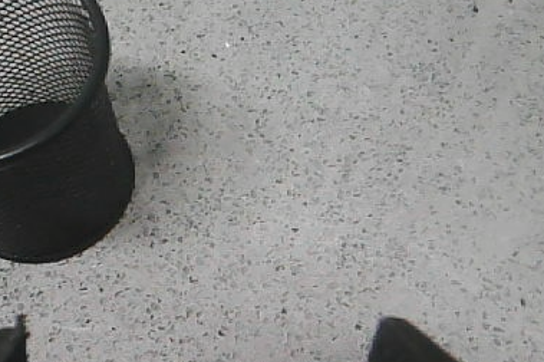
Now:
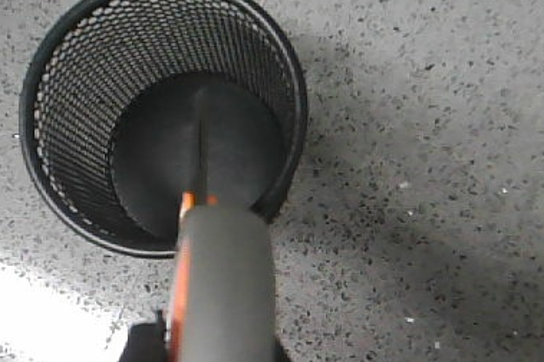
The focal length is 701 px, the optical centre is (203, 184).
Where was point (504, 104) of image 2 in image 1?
[312, 102]
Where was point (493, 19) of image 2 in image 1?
[293, 41]
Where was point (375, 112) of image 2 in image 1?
[204, 120]
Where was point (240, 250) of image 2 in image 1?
moved
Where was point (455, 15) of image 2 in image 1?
[262, 40]
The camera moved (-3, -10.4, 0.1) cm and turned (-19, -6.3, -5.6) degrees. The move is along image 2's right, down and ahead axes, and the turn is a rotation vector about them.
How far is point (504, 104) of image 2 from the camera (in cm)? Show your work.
Match in image 1: (312, 102)
Lens distortion: small
Without the rotation = (312, 102) rotated by (19, 6.3, 5.6) degrees = (429, -141)
Shift in y = -141 - 104 = -245 px
Pixels from centre = -141 - 184 = -325 px
Depth = (focal length × move down - pixels from centre × move ahead) / shift = (701 × (-10.4) - (-325) × 0.1) / (-245) = (-7290.4 - (-32.5)) / (-245) = -7257.9 / (-245) = 29.6 cm
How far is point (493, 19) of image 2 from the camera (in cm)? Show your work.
Match in image 1: (293, 41)
Lens distortion: small
Without the rotation = (293, 41) rotated by (19, 6.3, 5.6) degrees = (420, -220)
Shift in y = -220 - 19 = -239 px
Pixels from centre = -220 - 184 = -404 px
Depth = (focal length × move down - pixels from centre × move ahead) / shift = (701 × (-10.4) - (-404) × 0.1) / (-239) = (-7290.4 - (-40.4)) / (-239) = -7250 / (-239) = 30.3 cm
